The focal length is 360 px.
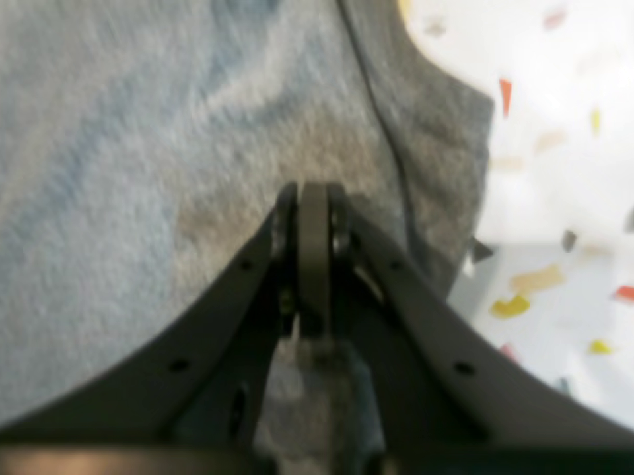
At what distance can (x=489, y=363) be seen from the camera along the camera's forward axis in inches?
2.31

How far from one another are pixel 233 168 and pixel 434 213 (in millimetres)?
71

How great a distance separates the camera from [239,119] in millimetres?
125

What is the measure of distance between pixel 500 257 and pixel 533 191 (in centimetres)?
2.6

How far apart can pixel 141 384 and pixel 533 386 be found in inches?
2.33

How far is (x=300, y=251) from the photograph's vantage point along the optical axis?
0.304 ft

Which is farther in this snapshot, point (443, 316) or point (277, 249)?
point (277, 249)

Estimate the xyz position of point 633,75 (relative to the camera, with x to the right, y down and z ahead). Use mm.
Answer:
(102, -52, 115)

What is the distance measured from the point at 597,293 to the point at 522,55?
0.086 m

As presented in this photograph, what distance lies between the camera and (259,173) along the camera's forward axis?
127 mm

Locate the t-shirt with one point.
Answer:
(61, 218)

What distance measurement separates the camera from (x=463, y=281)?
0.133 m

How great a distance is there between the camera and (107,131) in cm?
13.9

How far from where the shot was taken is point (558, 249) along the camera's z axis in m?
0.126

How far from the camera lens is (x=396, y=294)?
0.075 m

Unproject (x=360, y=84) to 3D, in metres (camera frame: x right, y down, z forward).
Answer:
(0.014, -0.050, 0.118)

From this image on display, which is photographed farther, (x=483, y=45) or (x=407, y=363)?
(x=483, y=45)

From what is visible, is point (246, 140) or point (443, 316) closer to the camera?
point (443, 316)
